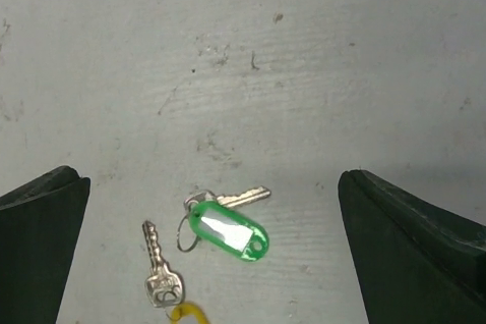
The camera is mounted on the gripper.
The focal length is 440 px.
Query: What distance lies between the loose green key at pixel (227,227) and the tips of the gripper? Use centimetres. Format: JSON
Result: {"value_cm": 11.5}
